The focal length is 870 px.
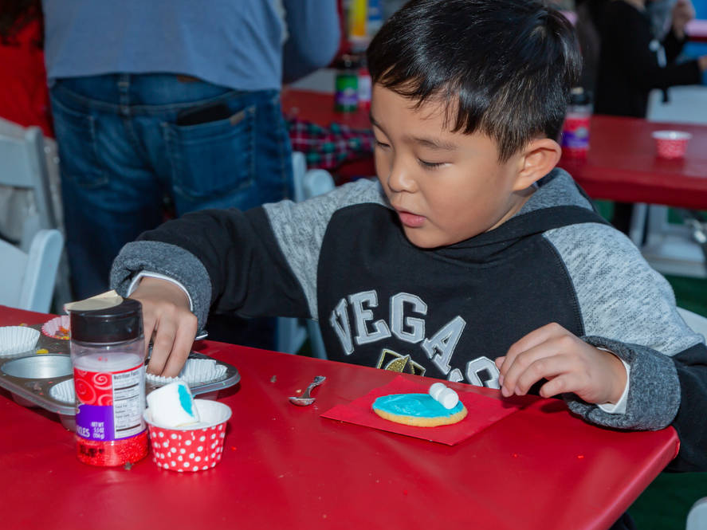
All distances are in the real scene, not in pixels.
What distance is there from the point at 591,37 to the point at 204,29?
2872 mm

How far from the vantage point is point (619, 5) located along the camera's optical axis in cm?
405

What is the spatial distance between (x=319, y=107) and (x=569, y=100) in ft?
7.12

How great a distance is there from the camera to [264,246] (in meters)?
1.47

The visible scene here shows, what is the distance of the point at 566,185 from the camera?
1.34 meters

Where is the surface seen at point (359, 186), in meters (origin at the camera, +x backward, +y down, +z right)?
(-1.49, -0.13, 0.01)

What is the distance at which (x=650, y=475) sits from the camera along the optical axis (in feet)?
2.89

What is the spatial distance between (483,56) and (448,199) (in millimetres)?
198

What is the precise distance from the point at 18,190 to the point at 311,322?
104 cm

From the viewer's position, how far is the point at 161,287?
1.20 meters

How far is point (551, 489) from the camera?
0.81 metres

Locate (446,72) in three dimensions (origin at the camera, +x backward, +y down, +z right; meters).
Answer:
(-1.16, -0.26, 0.12)

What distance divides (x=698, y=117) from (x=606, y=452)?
119 inches

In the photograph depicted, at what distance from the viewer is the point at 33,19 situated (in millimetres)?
2611

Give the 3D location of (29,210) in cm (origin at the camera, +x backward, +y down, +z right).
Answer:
(-260, -16, -97)

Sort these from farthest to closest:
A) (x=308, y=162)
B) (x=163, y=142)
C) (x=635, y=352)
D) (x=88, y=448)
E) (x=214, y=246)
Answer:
(x=308, y=162)
(x=163, y=142)
(x=214, y=246)
(x=635, y=352)
(x=88, y=448)

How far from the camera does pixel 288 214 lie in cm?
149

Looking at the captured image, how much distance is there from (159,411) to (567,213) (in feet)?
2.27

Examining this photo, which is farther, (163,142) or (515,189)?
(163,142)

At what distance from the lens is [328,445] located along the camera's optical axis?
0.88 m

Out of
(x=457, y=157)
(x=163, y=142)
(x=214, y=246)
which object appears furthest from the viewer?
(x=163, y=142)

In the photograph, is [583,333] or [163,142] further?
[163,142]

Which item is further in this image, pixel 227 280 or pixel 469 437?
pixel 227 280
